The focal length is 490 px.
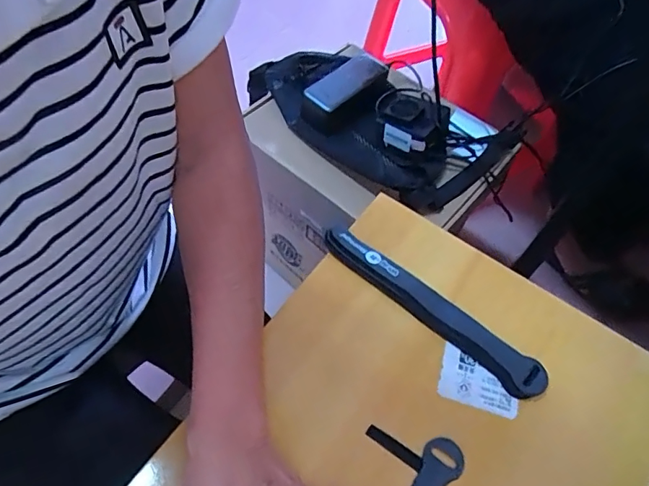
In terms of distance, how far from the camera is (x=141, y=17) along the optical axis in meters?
0.26

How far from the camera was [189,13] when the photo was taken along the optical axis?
279 millimetres

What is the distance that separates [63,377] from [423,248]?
0.32m

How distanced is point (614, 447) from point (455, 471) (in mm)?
112

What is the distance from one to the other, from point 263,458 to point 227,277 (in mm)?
116

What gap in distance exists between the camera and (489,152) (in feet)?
2.17

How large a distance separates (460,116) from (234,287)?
0.51 metres

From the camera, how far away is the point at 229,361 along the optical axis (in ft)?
1.02

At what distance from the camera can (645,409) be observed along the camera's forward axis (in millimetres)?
353

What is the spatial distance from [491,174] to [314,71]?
12.00 inches

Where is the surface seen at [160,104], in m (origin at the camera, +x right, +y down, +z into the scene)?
(-0.101, -0.085, 0.302)

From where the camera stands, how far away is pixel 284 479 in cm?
30.0

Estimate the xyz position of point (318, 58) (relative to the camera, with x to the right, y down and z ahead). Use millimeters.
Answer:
(-10, -281, 743)

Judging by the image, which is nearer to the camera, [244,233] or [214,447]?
[214,447]

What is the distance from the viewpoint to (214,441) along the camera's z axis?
288 millimetres

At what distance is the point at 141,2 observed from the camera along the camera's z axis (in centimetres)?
25.3

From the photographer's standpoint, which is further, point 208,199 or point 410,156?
point 410,156

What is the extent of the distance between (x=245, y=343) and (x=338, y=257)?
123 mm

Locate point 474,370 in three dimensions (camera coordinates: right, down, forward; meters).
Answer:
(0.113, 0.097, 0.369)

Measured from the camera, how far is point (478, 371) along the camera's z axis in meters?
0.37

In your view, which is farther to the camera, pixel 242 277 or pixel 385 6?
pixel 385 6

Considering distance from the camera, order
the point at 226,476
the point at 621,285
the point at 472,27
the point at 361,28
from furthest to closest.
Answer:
1. the point at 361,28
2. the point at 621,285
3. the point at 472,27
4. the point at 226,476

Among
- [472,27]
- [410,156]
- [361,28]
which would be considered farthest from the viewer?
[361,28]
